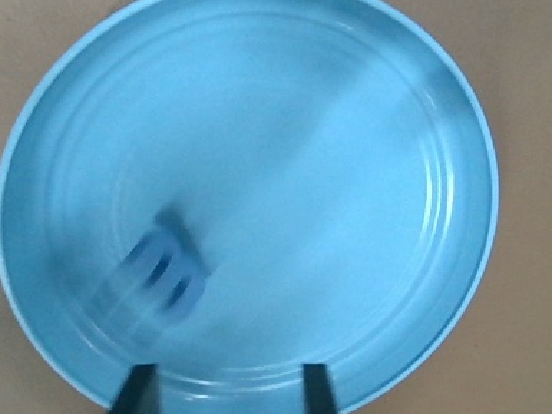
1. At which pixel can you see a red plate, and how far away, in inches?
I can't spot any red plate.
2. Point to the blurred blue letter.
column 156, row 280
